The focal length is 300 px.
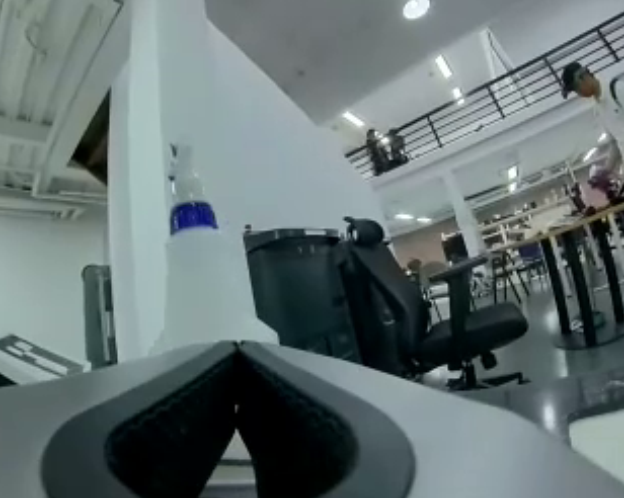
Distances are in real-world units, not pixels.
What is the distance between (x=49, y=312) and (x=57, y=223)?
3.902ft

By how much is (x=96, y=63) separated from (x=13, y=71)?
79.8cm

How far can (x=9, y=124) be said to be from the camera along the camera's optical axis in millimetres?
1652

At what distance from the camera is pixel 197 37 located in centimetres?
84.5

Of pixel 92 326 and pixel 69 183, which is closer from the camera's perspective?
pixel 92 326

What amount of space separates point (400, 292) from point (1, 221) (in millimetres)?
4367

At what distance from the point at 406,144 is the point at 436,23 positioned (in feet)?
8.264

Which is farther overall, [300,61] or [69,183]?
[300,61]

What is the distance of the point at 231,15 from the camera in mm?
4093

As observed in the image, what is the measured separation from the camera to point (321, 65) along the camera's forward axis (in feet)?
18.846

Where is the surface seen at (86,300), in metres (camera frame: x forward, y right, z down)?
(1.315, -1.143, 0.304)

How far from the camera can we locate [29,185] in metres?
2.726

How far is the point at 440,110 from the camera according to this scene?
5.628 meters

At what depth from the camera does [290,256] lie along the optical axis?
3.877 feet

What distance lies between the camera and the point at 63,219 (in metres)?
3.230

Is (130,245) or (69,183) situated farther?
(69,183)

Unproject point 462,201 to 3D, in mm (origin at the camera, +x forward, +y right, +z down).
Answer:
(5477, 2780, -807)

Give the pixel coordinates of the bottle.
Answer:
[191,282]
